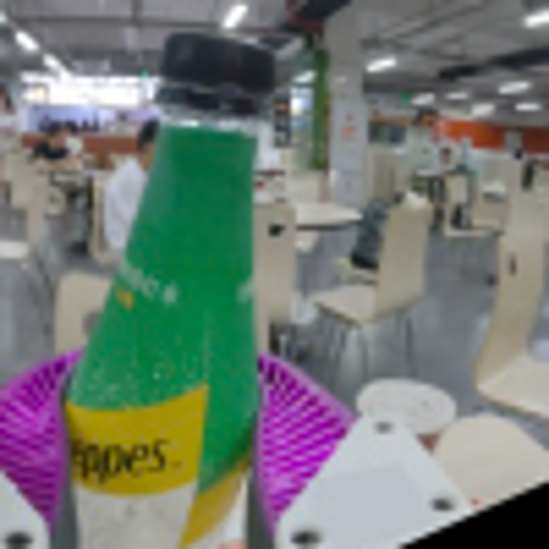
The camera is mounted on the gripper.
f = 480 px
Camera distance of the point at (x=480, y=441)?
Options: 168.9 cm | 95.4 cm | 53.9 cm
53.9 cm
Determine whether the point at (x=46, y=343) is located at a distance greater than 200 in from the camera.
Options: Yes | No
No
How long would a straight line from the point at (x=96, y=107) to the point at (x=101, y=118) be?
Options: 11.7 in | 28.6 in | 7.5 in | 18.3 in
7.5 in
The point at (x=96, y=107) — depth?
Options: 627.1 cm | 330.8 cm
627.1 cm
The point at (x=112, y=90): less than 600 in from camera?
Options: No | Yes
Yes
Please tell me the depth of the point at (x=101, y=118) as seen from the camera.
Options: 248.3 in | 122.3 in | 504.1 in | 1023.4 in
248.3 in
